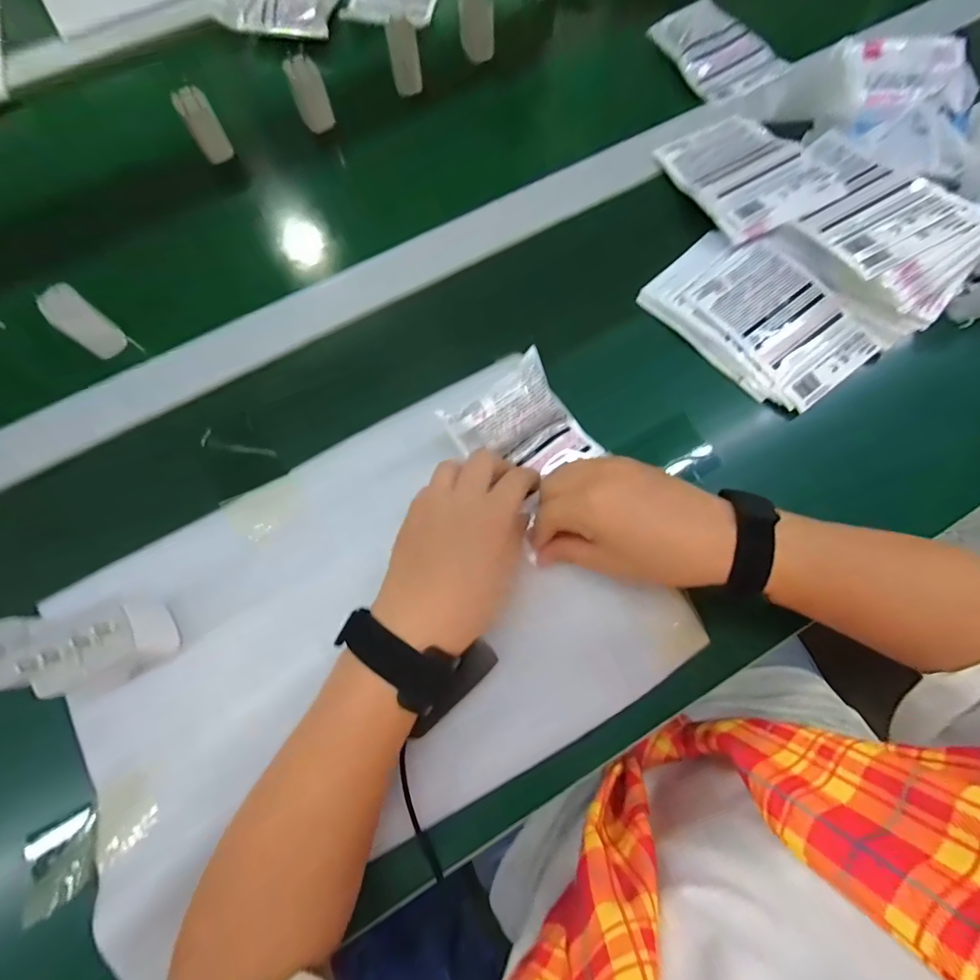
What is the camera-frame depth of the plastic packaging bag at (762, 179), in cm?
43.2
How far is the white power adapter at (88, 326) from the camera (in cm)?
40.1
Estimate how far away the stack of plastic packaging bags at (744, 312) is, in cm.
40.3
